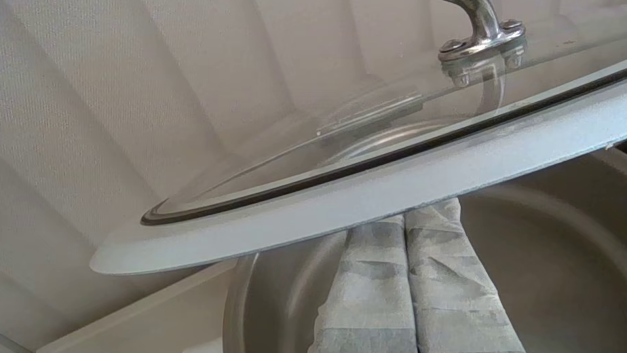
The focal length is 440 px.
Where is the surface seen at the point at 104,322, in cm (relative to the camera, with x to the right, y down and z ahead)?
(-21.6, 15.3, 47.8)

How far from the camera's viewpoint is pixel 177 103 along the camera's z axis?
366 mm

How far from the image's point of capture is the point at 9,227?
1.275 feet

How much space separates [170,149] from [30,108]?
99 mm

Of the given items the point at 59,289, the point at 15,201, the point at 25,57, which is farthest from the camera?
the point at 59,289

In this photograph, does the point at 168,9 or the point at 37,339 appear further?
the point at 37,339

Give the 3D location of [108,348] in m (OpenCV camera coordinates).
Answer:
(-0.207, 0.176, 0.466)

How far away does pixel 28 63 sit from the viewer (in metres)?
0.313

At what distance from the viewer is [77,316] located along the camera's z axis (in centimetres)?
47.6

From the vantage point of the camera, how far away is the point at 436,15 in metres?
0.383

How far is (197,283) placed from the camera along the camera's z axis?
0.477 metres

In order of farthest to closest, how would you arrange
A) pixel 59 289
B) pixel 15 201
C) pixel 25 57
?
1. pixel 59 289
2. pixel 15 201
3. pixel 25 57

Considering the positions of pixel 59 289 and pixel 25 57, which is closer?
pixel 25 57

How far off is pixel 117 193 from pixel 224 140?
0.332 feet

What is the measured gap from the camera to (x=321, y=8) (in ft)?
1.151

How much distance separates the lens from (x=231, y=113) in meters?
0.387

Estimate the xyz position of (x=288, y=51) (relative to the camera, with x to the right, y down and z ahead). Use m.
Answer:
(-0.019, -0.100, 0.366)

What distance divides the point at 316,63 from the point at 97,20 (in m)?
0.160

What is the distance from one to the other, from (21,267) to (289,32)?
314 millimetres

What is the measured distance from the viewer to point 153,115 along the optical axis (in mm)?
365

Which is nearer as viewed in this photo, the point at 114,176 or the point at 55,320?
the point at 114,176

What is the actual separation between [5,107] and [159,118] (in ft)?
0.316

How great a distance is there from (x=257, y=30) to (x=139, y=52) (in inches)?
3.34
